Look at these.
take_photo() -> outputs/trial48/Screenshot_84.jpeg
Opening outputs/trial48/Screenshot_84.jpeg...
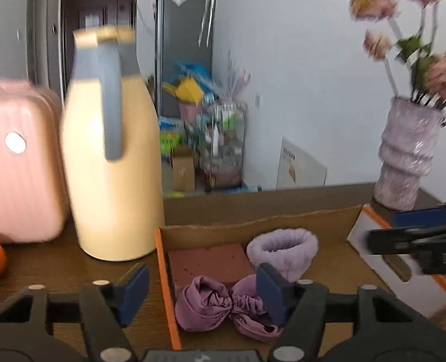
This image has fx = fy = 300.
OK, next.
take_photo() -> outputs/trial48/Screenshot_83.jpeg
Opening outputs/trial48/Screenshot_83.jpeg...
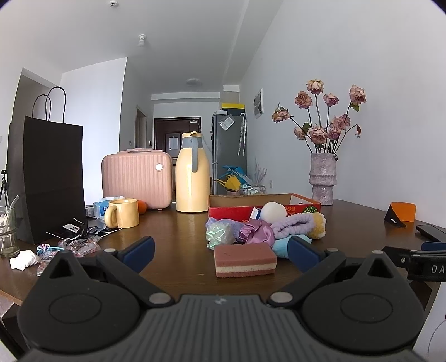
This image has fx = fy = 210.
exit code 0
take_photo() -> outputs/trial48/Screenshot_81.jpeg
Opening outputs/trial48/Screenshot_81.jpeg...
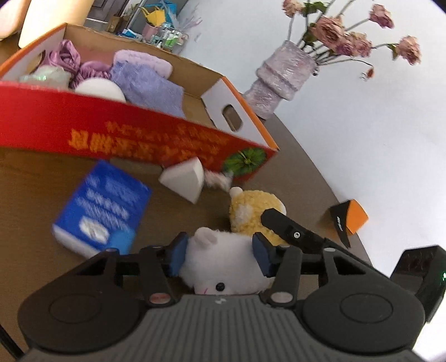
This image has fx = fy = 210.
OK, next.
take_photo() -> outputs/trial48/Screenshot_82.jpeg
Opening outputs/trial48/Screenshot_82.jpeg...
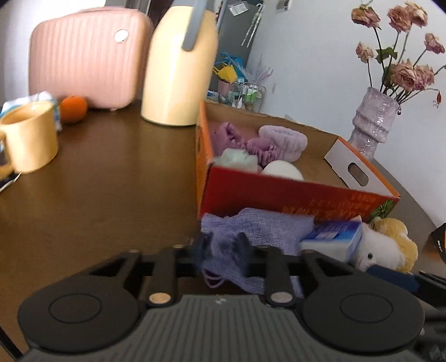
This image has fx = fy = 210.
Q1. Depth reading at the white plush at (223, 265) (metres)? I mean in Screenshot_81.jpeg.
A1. 0.13

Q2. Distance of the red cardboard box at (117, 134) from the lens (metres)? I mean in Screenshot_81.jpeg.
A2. 0.16

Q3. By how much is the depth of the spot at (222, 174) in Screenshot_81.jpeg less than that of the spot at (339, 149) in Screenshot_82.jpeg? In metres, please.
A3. 0.16

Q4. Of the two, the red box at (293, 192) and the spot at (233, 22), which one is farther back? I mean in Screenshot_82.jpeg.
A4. spot at (233, 22)

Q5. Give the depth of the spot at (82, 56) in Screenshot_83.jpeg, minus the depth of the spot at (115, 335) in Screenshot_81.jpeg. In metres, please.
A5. 2.14

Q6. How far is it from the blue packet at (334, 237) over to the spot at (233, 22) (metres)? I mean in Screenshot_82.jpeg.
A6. 3.01

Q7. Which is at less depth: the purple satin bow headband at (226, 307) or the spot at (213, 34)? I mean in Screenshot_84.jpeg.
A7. purple satin bow headband at (226, 307)

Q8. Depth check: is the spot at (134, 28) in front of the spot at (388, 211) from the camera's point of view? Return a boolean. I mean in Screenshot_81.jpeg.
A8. false

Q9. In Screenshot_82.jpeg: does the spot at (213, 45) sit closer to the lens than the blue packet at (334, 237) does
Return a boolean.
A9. false

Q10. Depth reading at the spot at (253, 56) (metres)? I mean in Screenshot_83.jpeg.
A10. 2.65

